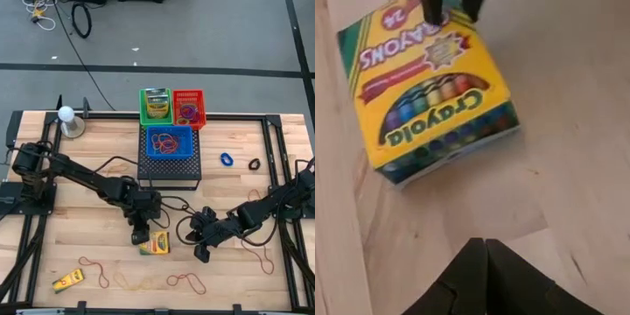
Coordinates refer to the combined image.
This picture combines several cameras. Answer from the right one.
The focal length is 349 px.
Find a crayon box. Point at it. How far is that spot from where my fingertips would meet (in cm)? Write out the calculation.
Where the fingertips would meet: pixel (490, 251), depth ≈ 10.9 cm
Crayon box: pixel (432, 88), depth ≈ 16.6 cm
Forward = object depth - fingertip depth = 16.6 - 10.9 = 5.7 cm
Right of the fingertips ≈ -2.2 cm
Down from the fingertips ≈ -6.8 cm
Total distance = √(forward² + right² + down²) = √(5.7² + (-2.2)² + (-6.8)²) = 9.1 cm
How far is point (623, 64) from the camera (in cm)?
16.7
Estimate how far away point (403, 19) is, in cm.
18.7
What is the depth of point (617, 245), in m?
0.142
